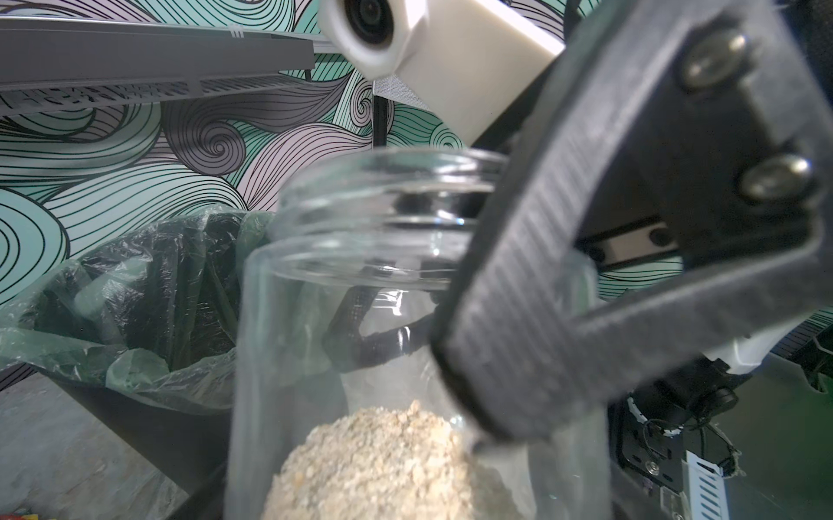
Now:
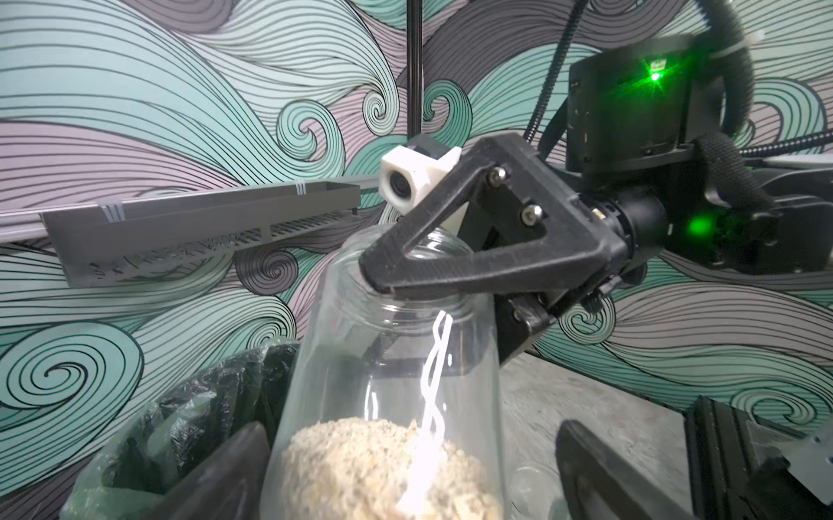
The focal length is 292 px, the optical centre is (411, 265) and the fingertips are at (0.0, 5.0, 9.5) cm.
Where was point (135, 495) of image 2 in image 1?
[62, 339]
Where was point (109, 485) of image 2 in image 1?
[27, 329]
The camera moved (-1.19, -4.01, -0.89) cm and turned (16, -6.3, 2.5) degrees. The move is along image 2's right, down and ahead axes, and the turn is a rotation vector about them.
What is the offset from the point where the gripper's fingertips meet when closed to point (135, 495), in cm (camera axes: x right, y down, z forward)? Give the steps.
Same point in image 1: (62, 339)
Lens distortion: small, but non-square pixels can throw off triangulation
Depth by eye ≈ 20.0 cm
Right of the camera ≈ -19.0 cm
Down from the camera ≈ 14.8 cm
From the fingertips = (right, down, depth) − fingertips = (-19.0, 14.8, 20.0) − (0.0, 5.0, 9.5) = (-19.0, 9.8, 10.5) cm
If I closed now, would that point be between the fingertips? no
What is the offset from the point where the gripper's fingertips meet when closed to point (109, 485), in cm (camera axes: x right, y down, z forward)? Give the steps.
Same point in image 1: (27, 329)
Lens distortion: small, but non-square pixels can throw off triangulation
Depth by eye ≈ 20.2 cm
Right of the camera ≈ -21.0 cm
Down from the camera ≈ 14.4 cm
From the fingertips = (right, down, depth) − fingertips = (-21.0, 14.4, 20.2) − (0.0, 5.0, 9.5) = (-21.0, 9.4, 10.7) cm
If I closed now, would that point be between the fingertips? no
